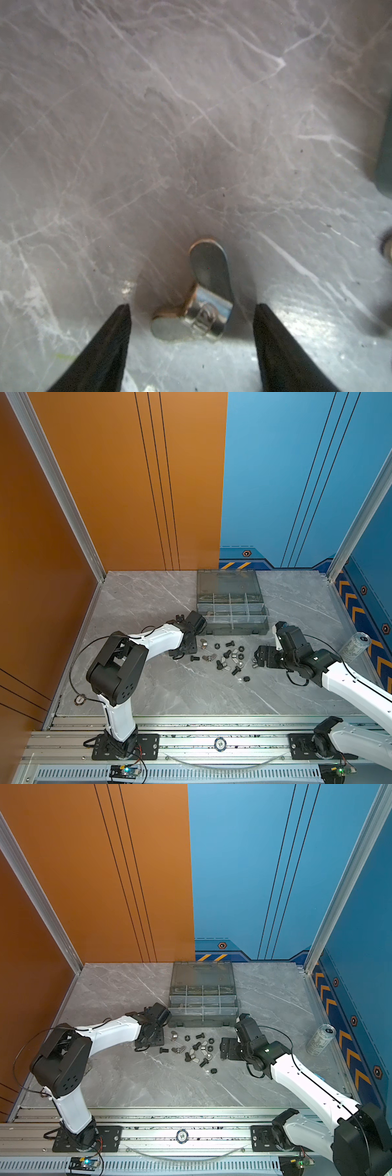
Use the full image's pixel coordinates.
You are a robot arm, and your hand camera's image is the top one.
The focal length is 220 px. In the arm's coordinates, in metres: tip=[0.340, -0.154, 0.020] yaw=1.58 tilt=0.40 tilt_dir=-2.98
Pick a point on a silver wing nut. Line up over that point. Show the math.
Silver wing nut: pixel (202, 305)
Spot straight below the gripper: (190, 319)
Error right in the picture ~ 0.005 m
Error up in the picture ~ 0.006 m
Picture right, in the arm's axes = (cos(yaw), sin(yaw)) = (cos(1.58), sin(1.58)) = (-0.009, 1.000)
Picture up, in the arm's axes = (-sin(yaw), cos(yaw)) = (-1.000, -0.009)
Move = error right * picture right + error up * picture up = 0.005 * (-0.009, 1.000) + 0.006 * (-1.000, -0.009) = (-0.006, 0.005) m
New position = tip + move = (0.340, -0.154) + (-0.006, 0.005) = (0.334, -0.149) m
Distance to move = sqrt((-0.006)**2 + 0.005**2) = 0.008 m
Lined up before the move (within 0.02 m)? 0.008 < 0.02, so yes
